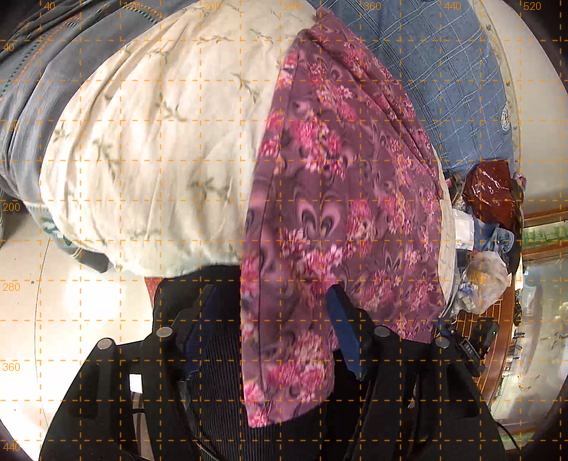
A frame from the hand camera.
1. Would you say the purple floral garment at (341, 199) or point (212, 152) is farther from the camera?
the purple floral garment at (341, 199)
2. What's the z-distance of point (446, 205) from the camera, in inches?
19.4 in
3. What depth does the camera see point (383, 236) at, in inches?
9.0 in
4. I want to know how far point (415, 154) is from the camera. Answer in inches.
12.0 in
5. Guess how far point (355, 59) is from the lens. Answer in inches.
8.2 in
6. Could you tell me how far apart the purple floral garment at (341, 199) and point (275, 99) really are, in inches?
3.9 in
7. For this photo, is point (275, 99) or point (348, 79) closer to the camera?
point (275, 99)
